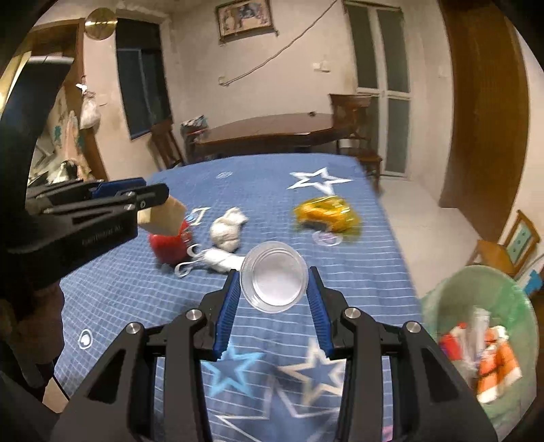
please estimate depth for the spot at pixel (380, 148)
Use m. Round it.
1.9
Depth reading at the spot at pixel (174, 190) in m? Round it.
0.5
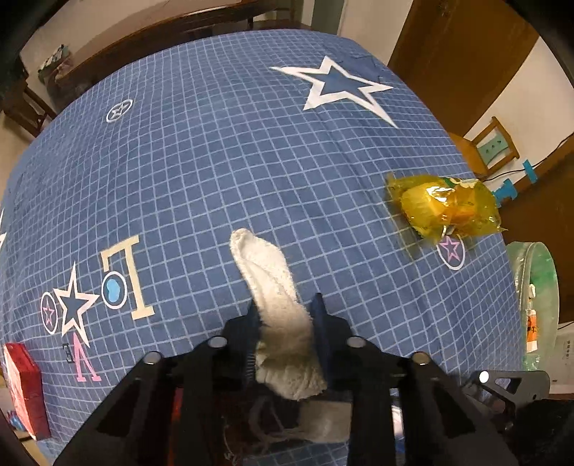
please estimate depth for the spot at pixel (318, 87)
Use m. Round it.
0.2
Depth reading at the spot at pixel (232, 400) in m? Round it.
0.1
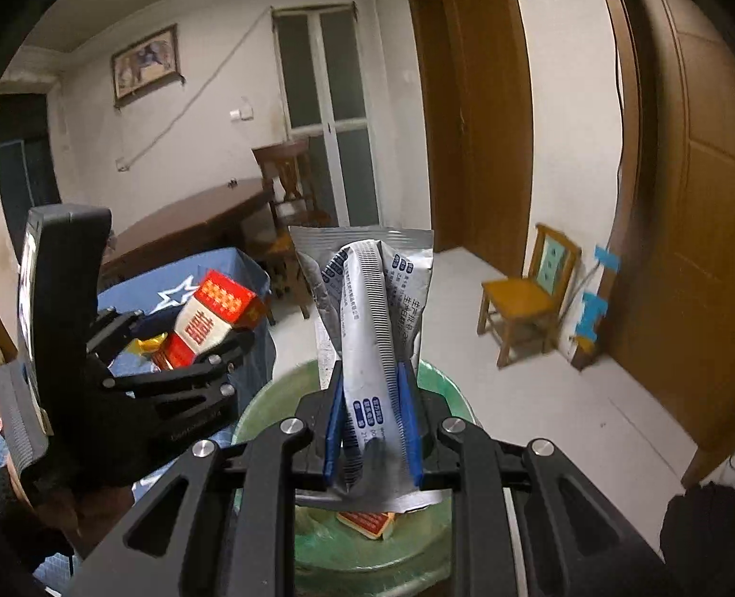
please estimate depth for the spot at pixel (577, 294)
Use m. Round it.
0.9
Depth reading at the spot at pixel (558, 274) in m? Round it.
0.9
